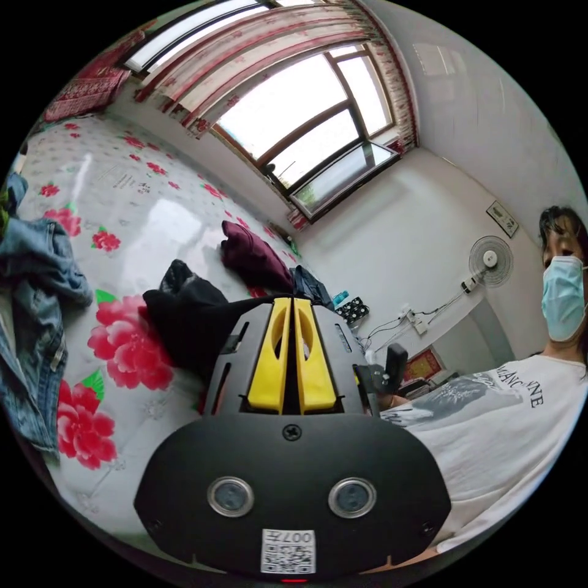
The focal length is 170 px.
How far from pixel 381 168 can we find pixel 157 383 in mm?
2508

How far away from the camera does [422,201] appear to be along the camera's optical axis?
1.478m

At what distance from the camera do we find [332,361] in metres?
0.076

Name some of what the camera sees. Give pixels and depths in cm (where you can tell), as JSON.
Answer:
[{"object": "white printed shirt", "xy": [503, 422]}, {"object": "flowered bed sheet", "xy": [122, 203]}, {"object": "black long sleeve", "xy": [183, 318]}, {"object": "maroon garment", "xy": [251, 259], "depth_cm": 67.9}]

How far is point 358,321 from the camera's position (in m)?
1.685

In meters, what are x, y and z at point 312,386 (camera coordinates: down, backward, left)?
(0.036, -0.066, -0.007)

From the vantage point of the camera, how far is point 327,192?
6.395ft

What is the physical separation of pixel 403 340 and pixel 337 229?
4.773 feet

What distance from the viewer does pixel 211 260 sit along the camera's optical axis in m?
0.601

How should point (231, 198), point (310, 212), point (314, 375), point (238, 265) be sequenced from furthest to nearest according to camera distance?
point (310, 212) > point (231, 198) > point (238, 265) > point (314, 375)

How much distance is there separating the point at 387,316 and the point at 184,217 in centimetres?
177.6

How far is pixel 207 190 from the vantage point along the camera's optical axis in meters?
1.027

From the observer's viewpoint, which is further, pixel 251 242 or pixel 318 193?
pixel 318 193

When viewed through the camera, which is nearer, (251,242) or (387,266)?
(251,242)

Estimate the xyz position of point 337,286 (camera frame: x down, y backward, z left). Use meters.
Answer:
(-0.137, -1.883, -0.468)

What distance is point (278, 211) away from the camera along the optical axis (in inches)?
74.76

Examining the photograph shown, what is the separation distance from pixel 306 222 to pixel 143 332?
213.6cm

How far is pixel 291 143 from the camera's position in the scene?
1.485m
